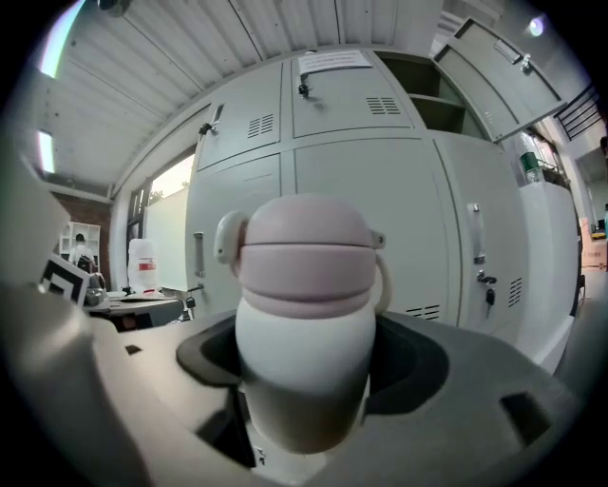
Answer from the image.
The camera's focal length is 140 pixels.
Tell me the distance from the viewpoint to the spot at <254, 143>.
288 millimetres.
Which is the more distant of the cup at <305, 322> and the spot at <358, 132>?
The spot at <358, 132>.
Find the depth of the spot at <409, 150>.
212 millimetres.
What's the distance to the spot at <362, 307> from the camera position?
72 millimetres.
